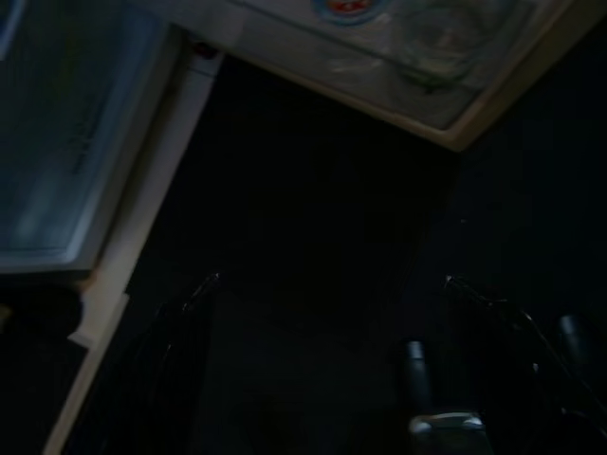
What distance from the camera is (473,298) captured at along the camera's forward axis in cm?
9.0

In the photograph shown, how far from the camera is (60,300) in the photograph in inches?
15.03

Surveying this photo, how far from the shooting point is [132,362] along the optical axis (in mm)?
73

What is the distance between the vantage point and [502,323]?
80 millimetres

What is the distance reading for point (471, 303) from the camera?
0.090 metres

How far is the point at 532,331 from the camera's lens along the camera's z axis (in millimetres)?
77

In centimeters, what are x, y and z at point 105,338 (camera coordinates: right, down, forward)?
(-20.2, 11.4, 38.5)

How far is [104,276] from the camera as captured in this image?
0.382 meters

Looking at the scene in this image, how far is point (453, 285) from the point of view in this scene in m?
0.100

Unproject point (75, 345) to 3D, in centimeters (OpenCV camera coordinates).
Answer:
(-23.2, 12.0, 38.3)

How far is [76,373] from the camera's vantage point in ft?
1.256
